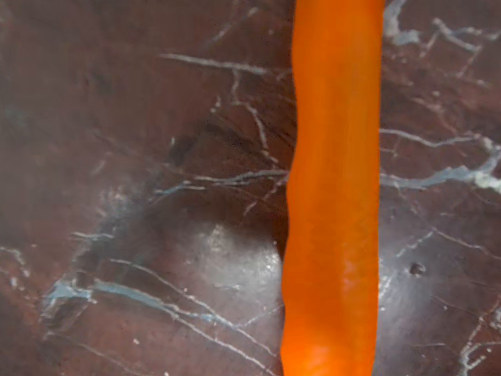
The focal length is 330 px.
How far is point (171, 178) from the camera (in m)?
0.089
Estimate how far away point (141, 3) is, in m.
0.072
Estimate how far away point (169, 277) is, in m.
0.103
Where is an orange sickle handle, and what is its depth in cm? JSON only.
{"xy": [330, 262], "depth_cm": 8.2}
